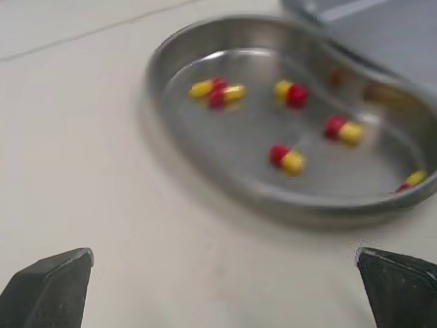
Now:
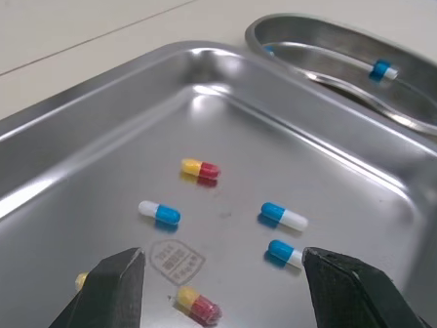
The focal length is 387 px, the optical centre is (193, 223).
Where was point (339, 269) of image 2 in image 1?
on the gripper
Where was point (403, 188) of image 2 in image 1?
out of view
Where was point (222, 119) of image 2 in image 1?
out of view
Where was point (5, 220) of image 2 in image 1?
[382, 4]
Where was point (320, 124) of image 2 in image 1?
out of view
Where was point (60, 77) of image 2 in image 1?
out of view
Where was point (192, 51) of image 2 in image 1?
out of view
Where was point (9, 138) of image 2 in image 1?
out of view
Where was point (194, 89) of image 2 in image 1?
out of view
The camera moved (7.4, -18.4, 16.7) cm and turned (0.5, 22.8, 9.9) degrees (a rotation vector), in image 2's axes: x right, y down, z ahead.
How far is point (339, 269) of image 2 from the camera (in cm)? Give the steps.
In image 1: it moves with the camera, so can't triangulate
Estimated depth ≈ 8.1 cm
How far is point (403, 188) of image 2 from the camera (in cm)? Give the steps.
In image 1: out of view, so can't triangulate
Estimated depth ≈ 22.3 cm
